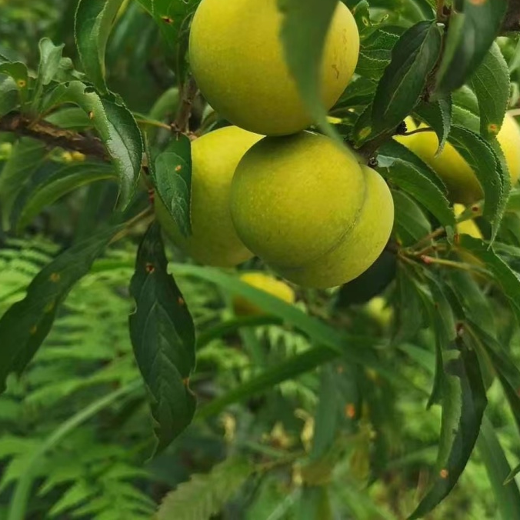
The true width of the yellow-green plum at (260, 57) is 4.5 centimeters.
Relative to the camera, the green leaf at (162, 340) sits at a depth of 37.9 centimeters.
